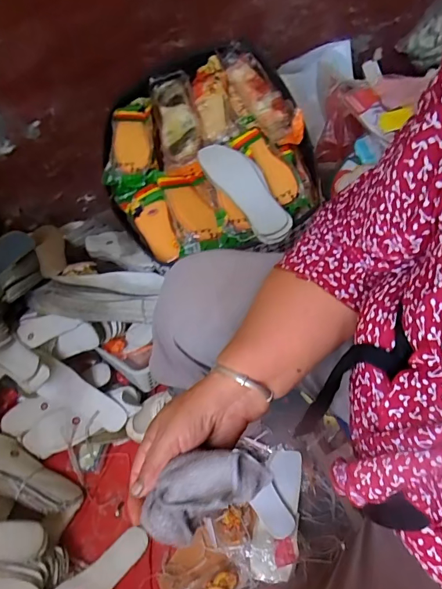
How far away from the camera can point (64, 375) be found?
0.800 m

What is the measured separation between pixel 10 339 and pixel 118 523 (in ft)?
1.335

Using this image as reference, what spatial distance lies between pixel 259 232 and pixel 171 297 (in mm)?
254

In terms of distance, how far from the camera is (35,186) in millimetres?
1051

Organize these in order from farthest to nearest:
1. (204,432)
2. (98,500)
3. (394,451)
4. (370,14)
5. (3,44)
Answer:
1. (370,14)
2. (3,44)
3. (98,500)
4. (204,432)
5. (394,451)

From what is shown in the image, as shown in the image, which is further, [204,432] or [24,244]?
[24,244]

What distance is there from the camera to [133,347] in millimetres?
797

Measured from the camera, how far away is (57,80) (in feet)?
3.002

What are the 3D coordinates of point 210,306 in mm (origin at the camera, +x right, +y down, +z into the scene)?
(-8, 17, 404)

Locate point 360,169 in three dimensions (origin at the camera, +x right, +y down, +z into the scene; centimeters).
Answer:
(25.3, -21.4, 71.3)

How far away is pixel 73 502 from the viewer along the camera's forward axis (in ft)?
2.385

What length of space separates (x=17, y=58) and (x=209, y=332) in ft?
2.491

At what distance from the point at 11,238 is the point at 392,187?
86.3 cm

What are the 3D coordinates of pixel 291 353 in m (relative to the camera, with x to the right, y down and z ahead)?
(0.064, 0.056, 0.346)

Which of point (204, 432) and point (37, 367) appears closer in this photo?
point (204, 432)

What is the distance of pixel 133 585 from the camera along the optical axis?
658mm

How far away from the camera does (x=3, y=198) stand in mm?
1035

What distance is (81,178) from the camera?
1086mm

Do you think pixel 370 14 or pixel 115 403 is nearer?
pixel 115 403

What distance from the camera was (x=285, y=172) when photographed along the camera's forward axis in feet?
2.229

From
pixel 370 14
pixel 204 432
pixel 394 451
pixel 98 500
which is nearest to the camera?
pixel 394 451

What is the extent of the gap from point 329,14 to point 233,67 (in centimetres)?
46.1

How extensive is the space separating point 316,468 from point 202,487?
0.501 metres
